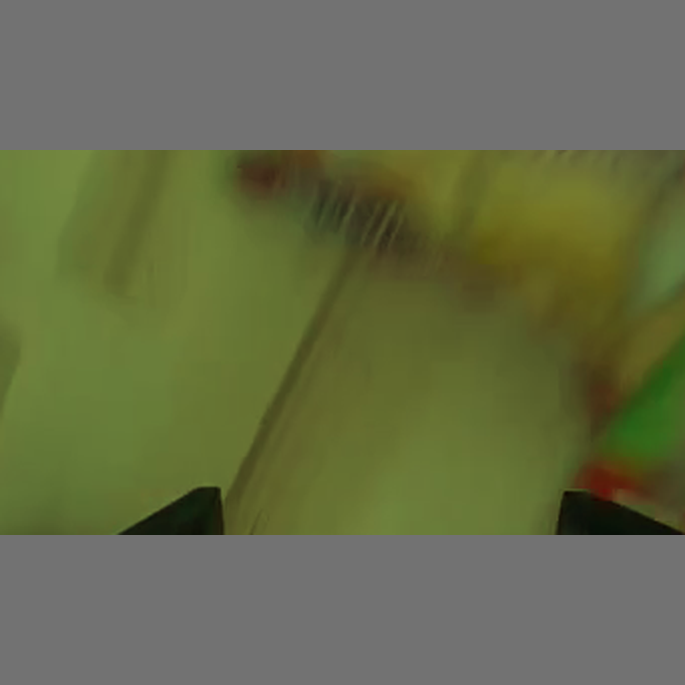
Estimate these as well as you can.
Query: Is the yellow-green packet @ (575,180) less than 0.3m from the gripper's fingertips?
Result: Yes
